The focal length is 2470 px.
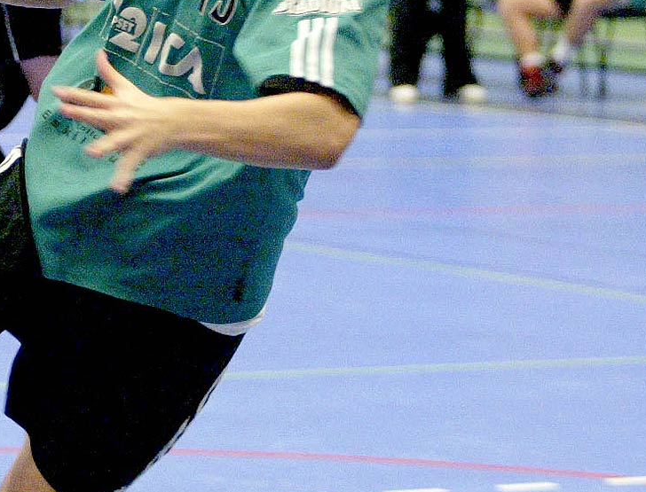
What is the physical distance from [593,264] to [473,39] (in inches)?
404

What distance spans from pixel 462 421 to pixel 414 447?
1.36ft

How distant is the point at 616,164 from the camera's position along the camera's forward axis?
1439cm

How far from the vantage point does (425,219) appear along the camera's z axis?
39.7ft

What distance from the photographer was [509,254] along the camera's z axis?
435 inches

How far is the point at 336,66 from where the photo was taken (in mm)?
3758

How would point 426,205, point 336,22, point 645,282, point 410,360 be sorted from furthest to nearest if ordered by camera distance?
point 426,205 → point 645,282 → point 410,360 → point 336,22

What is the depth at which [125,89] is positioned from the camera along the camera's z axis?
3561 millimetres

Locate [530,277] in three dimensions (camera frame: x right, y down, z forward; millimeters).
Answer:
(876, 135, 10447)

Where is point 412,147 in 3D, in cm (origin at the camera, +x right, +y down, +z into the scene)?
(54, -60, 1508)

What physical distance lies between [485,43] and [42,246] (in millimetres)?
17533

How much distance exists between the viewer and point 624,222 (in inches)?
478

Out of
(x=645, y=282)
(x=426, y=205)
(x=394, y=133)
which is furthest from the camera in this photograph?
(x=394, y=133)

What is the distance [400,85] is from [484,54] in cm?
296

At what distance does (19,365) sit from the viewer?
162 inches

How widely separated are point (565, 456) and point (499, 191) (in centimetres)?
608

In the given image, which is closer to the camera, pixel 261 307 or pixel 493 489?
pixel 261 307

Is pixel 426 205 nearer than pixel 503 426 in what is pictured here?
No

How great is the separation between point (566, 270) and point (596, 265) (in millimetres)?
218

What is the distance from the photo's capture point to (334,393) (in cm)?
798

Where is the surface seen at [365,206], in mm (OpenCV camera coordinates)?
(215, -204, 12593)

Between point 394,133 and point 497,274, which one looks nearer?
point 497,274

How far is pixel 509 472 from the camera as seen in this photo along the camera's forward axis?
691 cm
